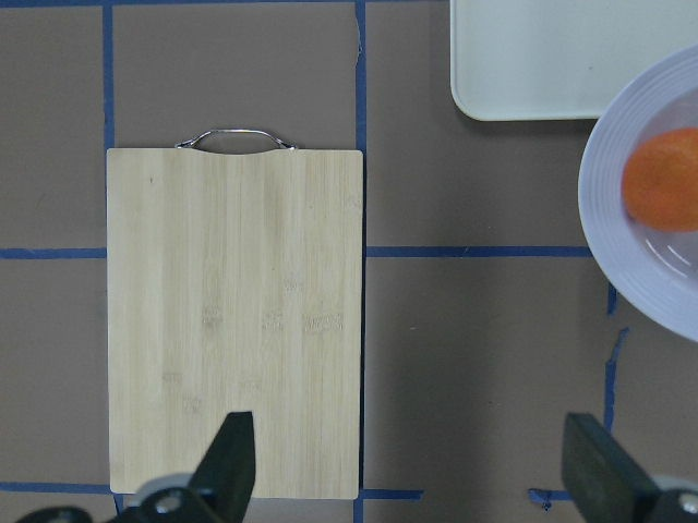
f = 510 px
Operator: in the picture how much farther away point 153,76 is than point 663,156
Roughly is fine.
Robot: ~6 inches
Operator: How far into the scene is point 374,413, counting from the camera? Roughly is fine.
Robot: ~19 inches
Operator: Need depth of point 545,108 from the camera. Roughly is fine.
Robot: ~18 inches
Operator: What depth would a depth sensor at the camera report for point 531,25? Roughly is fine.
Robot: ~18 inches
Operator: Can you measure point 663,156 to point 275,345? Roughly is fine.
Robot: ~14 inches
Operator: Next, the distance between point 374,413 and point 545,108. Roughly is fine.
Robot: ~13 inches
Operator: What's the range from the camera to point 275,345? Roughly is fine.
Robot: ~19 inches
